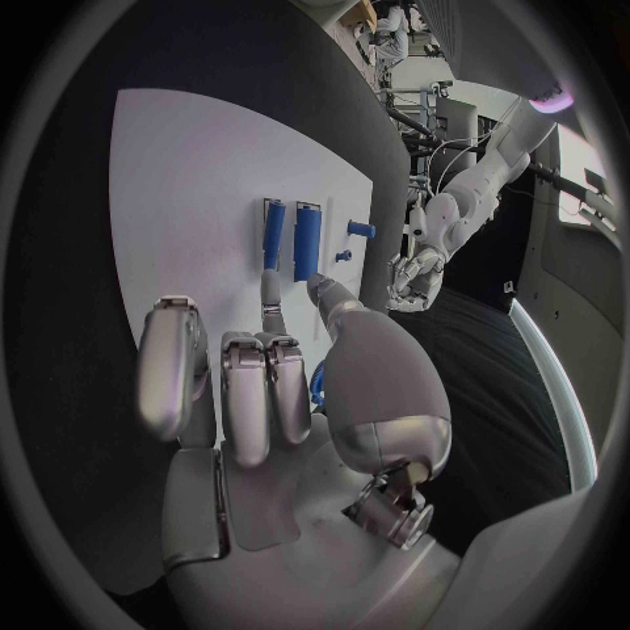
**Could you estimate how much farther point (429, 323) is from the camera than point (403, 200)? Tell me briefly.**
Point (429, 323) is 84.5 cm farther back.

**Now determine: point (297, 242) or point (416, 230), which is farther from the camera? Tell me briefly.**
I'd go with point (416, 230).

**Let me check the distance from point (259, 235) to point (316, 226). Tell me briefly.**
Estimated: 6.0 cm.

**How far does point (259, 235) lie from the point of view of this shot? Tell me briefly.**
Close to 15.9 cm.

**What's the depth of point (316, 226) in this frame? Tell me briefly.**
17.5 cm or so.

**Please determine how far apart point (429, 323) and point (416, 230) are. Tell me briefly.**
About 137.6 cm apart.

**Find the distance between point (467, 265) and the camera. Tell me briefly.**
181.6 cm from the camera.

